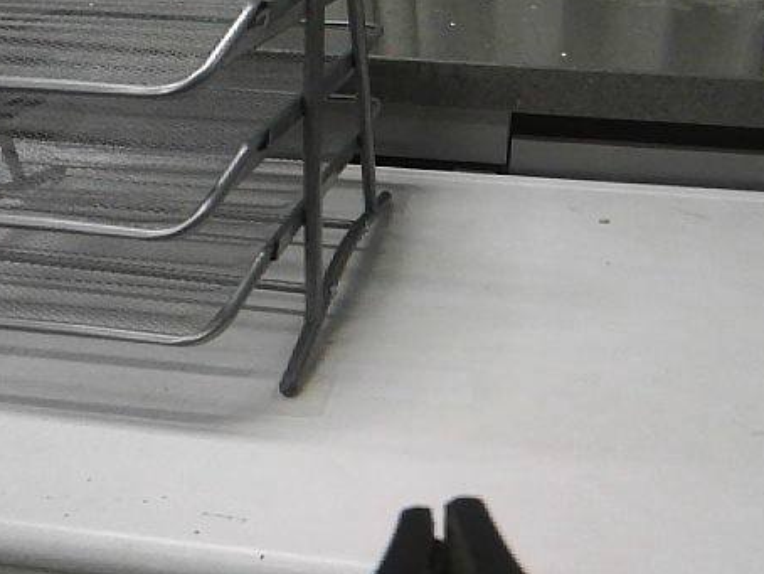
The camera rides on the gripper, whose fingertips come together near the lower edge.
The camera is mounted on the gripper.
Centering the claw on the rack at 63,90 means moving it 6.4 inches to the left and 1.8 inches up.
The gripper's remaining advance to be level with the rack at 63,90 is 10.8 inches.
